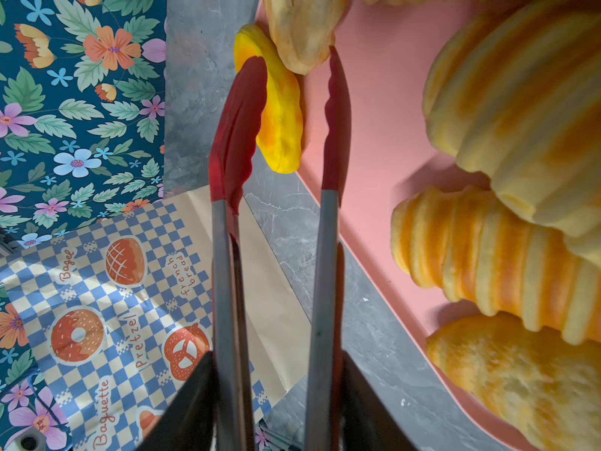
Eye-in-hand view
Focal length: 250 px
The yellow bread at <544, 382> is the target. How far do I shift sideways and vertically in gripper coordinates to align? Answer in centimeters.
right by 13.5 cm; down by 3.8 cm
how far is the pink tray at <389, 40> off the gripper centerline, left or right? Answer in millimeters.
right by 76 mm
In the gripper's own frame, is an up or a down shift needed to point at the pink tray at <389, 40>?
up
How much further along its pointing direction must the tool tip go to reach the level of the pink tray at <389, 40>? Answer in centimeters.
13.2 cm
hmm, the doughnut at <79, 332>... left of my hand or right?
left
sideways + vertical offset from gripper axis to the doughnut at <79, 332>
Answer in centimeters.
left by 18.9 cm; down by 11.7 cm
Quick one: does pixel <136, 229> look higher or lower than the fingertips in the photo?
higher
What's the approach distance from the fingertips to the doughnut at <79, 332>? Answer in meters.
0.113 m
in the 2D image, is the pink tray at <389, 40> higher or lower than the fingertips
higher
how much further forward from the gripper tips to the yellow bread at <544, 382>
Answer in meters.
0.014 m
